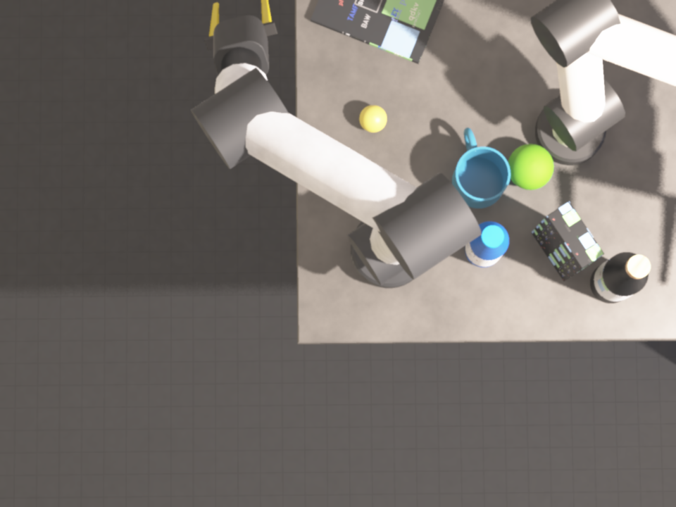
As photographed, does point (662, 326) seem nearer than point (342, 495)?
Yes

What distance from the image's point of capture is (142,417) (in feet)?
11.084

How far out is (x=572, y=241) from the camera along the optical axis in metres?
2.289

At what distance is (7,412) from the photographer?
337.8 cm

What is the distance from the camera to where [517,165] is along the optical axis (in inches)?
95.49

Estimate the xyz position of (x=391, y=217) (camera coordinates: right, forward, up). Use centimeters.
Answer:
(6.0, 189.1, 4.0)

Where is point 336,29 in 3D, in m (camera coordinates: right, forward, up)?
(-0.003, 2.497, 0.331)

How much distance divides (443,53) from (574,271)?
39.7 cm

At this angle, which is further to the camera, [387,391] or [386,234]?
[387,391]

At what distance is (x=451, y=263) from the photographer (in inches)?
97.15

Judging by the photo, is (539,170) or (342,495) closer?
(539,170)

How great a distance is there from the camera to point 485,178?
2.478 meters

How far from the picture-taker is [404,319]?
245.8 cm

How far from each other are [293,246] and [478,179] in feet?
3.252

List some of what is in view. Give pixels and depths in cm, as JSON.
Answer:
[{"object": "ball", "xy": [372, 118], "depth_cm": 245.2}]

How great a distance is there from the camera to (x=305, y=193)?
2.479 meters

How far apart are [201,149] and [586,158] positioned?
117.9 centimetres

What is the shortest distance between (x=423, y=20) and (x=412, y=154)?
20.1 cm
